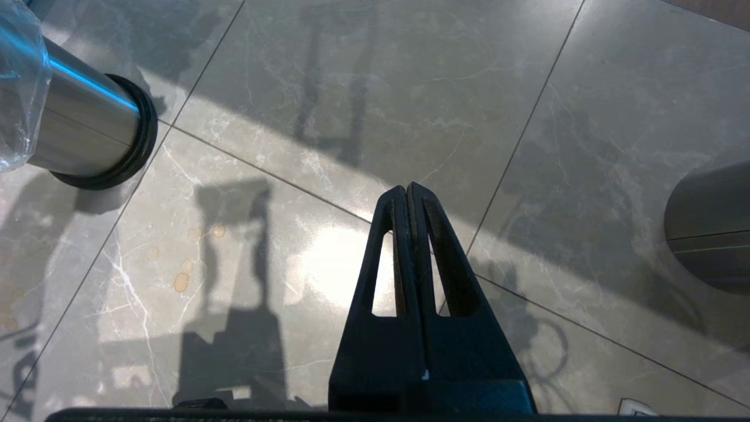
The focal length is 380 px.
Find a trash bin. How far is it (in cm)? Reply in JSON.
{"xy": [706, 214], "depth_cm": 54.2}
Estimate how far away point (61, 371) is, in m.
0.651
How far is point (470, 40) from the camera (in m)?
0.682
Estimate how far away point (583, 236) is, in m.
0.618
